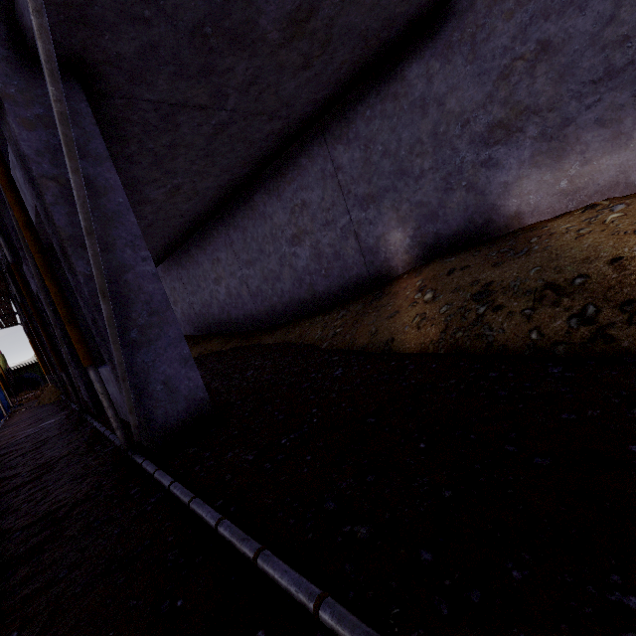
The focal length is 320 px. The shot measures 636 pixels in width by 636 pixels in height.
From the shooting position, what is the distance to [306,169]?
5.95 metres

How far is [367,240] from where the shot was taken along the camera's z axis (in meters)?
5.55

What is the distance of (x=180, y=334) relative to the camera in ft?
10.4

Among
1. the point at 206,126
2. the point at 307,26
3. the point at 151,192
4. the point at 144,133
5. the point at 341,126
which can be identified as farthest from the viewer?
the point at 151,192

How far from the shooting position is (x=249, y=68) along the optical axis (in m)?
3.62

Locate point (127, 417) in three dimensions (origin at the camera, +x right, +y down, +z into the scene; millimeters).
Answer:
(-2670, 1401, 4461)

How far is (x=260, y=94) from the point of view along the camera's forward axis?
13.7 ft

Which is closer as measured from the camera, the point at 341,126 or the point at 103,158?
the point at 103,158

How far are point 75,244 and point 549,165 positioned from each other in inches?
192

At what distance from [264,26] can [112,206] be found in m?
2.30

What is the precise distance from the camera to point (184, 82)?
11.5ft

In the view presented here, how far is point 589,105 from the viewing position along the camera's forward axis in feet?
10.5

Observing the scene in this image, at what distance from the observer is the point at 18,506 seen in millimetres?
2844

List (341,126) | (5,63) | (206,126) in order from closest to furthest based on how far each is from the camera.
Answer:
(5,63) → (206,126) → (341,126)

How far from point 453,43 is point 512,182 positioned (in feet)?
5.91

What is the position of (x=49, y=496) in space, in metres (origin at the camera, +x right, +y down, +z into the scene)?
(-2.39, 1.58, 2.82)

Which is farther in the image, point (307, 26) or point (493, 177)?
point (493, 177)

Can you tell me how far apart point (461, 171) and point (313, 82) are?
7.62ft

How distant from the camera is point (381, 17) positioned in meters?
3.55

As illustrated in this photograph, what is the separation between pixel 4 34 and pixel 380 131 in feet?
13.6

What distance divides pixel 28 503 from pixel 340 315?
436 centimetres

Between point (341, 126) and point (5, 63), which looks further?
point (341, 126)

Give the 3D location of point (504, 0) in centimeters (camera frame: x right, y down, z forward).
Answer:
(199, -338, 339)
